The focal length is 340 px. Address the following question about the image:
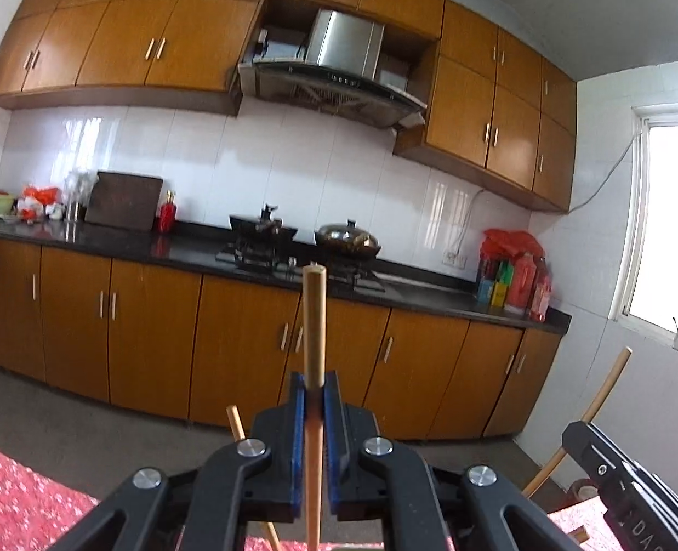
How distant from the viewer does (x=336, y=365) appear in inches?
54.45

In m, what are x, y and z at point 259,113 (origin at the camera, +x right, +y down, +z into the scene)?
(-0.415, -0.892, 1.654)

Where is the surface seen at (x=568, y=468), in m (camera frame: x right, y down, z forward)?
(1.338, 1.048, 1.350)

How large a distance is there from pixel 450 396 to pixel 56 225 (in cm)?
220.9

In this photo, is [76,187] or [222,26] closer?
[222,26]

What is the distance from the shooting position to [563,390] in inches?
61.70

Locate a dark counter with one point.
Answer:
(184,251)

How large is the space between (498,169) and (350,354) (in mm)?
1243

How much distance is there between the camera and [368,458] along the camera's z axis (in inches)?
2.78

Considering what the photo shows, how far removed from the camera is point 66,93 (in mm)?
1122

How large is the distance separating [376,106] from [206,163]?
92.5 centimetres

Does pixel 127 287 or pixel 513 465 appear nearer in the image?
pixel 127 287

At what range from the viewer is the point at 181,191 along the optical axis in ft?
5.352

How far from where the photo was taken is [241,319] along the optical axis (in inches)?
49.37

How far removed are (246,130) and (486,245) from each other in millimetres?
1573

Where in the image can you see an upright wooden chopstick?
(314, 319)

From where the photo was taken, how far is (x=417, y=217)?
6.415 ft

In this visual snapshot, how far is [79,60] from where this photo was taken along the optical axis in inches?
40.56

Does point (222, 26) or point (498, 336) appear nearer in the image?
point (222, 26)
